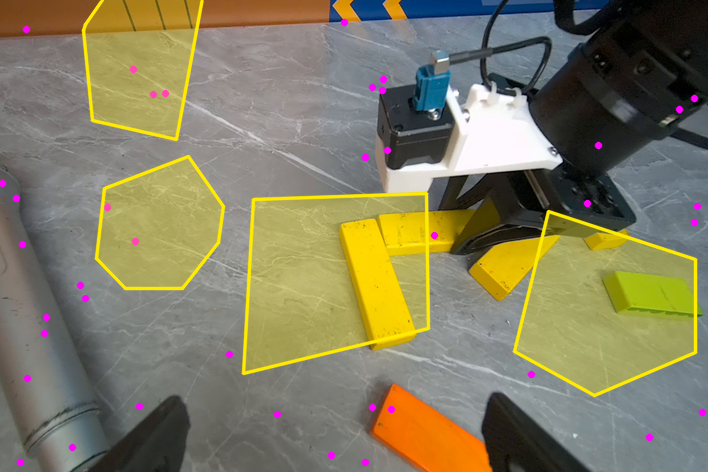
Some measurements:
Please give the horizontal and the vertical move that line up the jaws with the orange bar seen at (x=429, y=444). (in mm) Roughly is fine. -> Shift it 50 mm right and 92 mm down.
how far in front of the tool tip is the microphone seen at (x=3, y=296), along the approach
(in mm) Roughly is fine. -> Approx. 82 mm.
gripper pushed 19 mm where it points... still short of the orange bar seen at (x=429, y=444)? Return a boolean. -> True
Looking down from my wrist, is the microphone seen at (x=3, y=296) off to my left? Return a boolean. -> True
